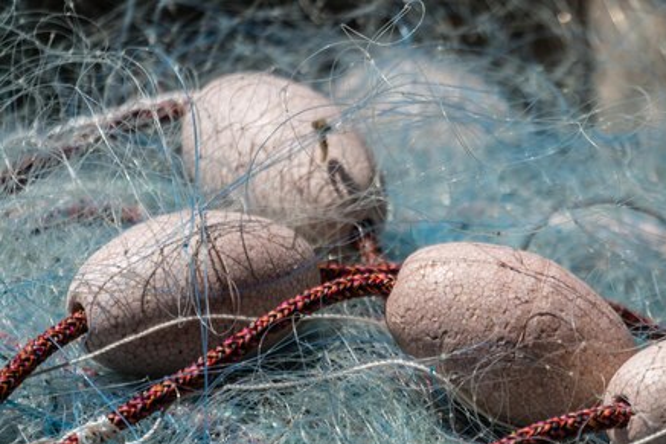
Report the depth value at the point at x=28, y=180. Use a full sentence. The camera is separated from the point at x=28, y=180 by 96 cm.
Can you measure the oval cork float @ x=186, y=284 to the point at x=436, y=307? Use a full sentence. The segment joining the oval cork float @ x=186, y=284 and the point at x=436, y=307 has a length of 11 cm.
For the point at x=564, y=162 and the point at x=9, y=328, whose distance to the camera is larger? Use a full sentence. Depth comparison of the point at x=564, y=162 and the point at x=9, y=328: the farther is the point at x=564, y=162.
Tell me how far into the scene the oval cork float @ x=186, y=284 sits, measured from the camera. Use a full sentence. The camera sees the oval cork float @ x=186, y=284 at a depth of 82 cm.
distance camera the point at x=436, y=307
Use a full sentence. The camera is separated from the point at x=436, y=307 by 81 cm.
